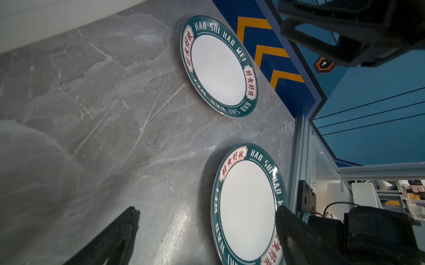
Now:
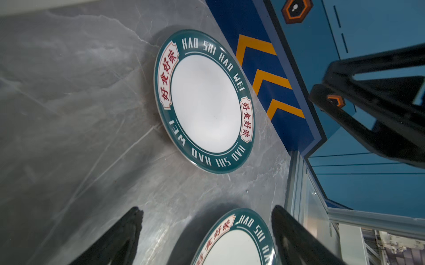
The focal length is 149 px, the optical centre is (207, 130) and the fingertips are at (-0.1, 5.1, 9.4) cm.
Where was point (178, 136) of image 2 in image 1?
[200, 89]
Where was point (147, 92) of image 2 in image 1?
[176, 62]
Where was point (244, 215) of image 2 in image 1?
[254, 150]
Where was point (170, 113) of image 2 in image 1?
[193, 74]
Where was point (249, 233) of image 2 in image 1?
[260, 166]
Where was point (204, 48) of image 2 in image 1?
[211, 28]
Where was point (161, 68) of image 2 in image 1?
[184, 44]
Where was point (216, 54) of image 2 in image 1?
[220, 33]
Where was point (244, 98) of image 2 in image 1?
[246, 66]
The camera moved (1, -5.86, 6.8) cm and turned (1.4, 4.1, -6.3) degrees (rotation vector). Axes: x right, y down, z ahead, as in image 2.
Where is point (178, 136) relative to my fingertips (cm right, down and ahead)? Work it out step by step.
Same point in image 1: (200, 89)
Lens distortion: small, but non-square pixels can throw off triangulation
Depth ≈ 15.4 cm
Right of the camera = (x − centre x) × depth ÷ focal length = (178 − 207) × 15.4 ÷ 149 = -3.0 cm
Down from the camera = (y − centre y) × depth ÷ focal length = (136 − 130) × 15.4 ÷ 149 = 0.6 cm
From the fingertips = (right, down, depth) − fingertips = (-3.0, 0.6, 15.4) − (-0.1, 5.1, 9.4) = (-2.9, -4.5, 6.0) cm
Is that point where the fingertips would close? no
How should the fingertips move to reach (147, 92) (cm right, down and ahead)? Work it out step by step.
Same point in image 1: (176, 62)
Lens distortion: small, but non-square pixels can throw off triangulation
Depth ≈ 15.7 cm
Right of the camera ≈ -6.3 cm
Down from the camera ≈ -3.7 cm
From the fingertips = (right, down, depth) − fingertips = (-6.3, -3.7, 15.7) − (-0.1, 5.1, 9.4) = (-6.2, -8.8, 6.3) cm
Is that point where the fingertips would close? no
